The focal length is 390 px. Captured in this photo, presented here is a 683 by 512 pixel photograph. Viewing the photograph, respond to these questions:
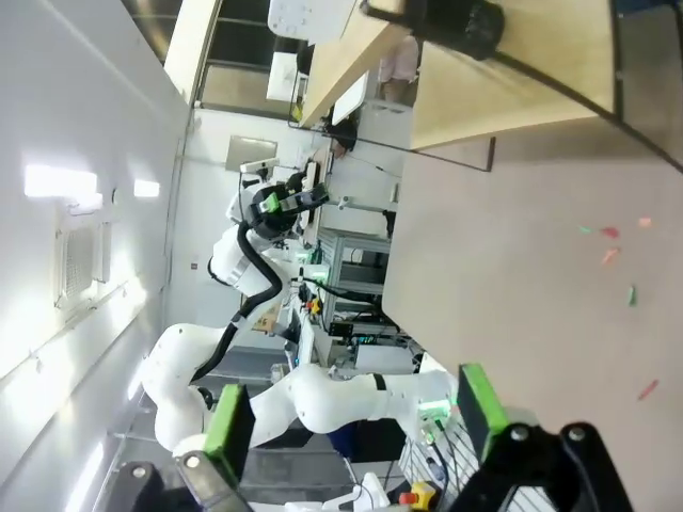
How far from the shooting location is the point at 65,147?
2.103 meters

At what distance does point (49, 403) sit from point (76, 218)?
4.662 ft

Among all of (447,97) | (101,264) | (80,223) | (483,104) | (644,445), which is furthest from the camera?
(101,264)

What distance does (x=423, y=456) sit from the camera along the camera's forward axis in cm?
97.6

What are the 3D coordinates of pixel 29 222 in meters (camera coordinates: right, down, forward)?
(-1.952, -0.259, 1.823)

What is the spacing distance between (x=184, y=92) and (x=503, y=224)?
17.505ft

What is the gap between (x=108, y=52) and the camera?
224.0 centimetres

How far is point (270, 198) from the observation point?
66.1cm

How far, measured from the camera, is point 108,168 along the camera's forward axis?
2930mm

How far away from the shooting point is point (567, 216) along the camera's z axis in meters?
0.454

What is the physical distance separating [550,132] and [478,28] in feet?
0.702

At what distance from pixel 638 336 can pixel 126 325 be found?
4398 mm

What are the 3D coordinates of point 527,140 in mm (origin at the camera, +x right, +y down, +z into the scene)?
(293, -195, 538)

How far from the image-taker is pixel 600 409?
35.6cm

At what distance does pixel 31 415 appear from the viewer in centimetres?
181.0

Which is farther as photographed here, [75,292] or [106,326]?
[106,326]

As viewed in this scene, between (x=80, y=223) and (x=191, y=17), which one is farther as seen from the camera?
(x=191, y=17)

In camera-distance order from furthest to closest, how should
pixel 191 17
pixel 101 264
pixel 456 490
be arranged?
1. pixel 191 17
2. pixel 101 264
3. pixel 456 490

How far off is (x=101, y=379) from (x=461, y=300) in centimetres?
372.5

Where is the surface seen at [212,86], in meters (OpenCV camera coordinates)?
(-1.867, -2.558, 4.942)

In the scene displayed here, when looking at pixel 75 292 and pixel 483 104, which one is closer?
pixel 483 104

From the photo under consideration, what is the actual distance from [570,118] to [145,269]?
16.498ft

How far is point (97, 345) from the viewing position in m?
2.982
